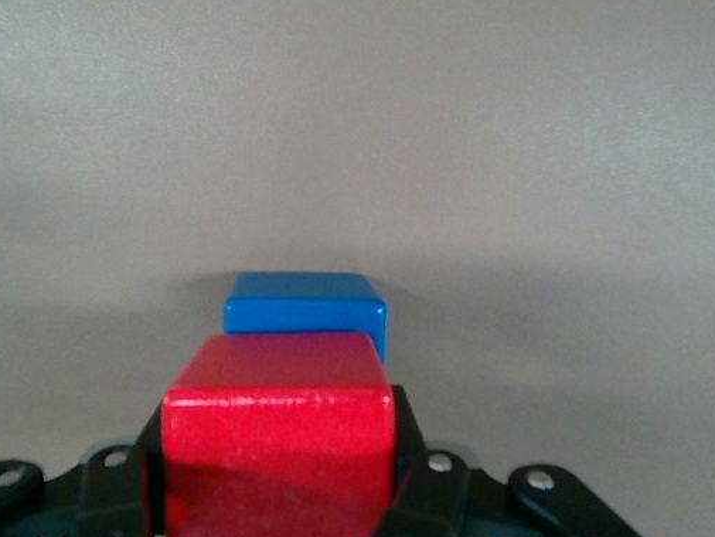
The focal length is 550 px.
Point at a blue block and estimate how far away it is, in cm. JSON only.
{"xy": [266, 301], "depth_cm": 16.4}
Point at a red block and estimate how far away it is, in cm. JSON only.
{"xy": [279, 421], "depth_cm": 11.7}
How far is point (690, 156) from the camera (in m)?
0.218
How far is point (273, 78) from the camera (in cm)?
20.3
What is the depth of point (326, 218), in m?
0.209
